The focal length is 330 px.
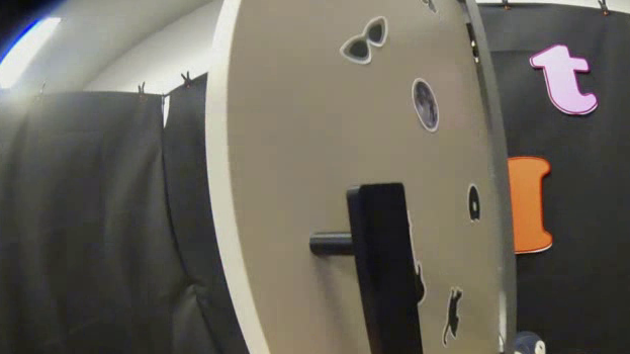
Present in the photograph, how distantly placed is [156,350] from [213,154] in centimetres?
130.7

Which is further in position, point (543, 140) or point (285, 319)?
point (543, 140)

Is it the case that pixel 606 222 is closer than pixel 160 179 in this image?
Yes

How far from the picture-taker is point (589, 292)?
1.936 feet

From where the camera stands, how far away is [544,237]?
2.215ft

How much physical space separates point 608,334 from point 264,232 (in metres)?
0.997

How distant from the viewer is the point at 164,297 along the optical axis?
114.8 centimetres

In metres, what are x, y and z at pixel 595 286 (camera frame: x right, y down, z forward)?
(0.716, 0.287, 0.584)

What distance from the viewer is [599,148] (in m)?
0.631

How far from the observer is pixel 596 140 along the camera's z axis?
0.638 m

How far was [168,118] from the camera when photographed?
141.3 cm

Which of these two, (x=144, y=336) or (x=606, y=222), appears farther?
(x=144, y=336)

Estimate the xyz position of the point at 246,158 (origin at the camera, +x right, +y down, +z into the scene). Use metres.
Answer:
(-0.025, -0.009, 0.120)

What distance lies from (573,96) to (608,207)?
36.2 cm

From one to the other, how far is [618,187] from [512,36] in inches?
22.70

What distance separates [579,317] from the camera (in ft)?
1.936

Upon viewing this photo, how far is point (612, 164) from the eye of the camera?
60.8cm

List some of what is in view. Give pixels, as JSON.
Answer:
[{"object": "shoe cabinet door", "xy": [305, 189]}]
